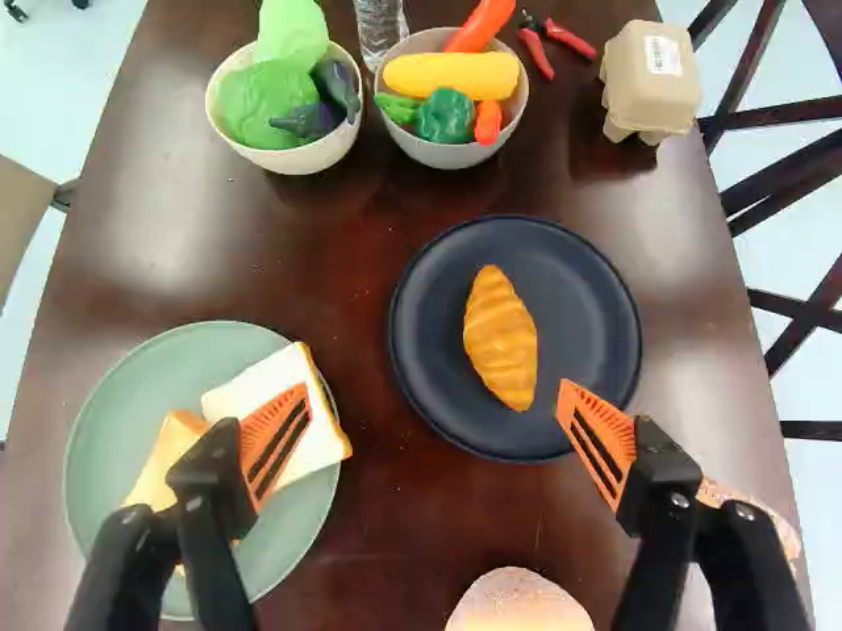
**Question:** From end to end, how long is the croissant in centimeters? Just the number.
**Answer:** 12.6

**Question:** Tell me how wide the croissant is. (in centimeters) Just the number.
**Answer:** 6.6

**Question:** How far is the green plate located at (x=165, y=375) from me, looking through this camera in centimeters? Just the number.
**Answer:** 31.0

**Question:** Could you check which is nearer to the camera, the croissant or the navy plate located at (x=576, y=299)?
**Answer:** croissant

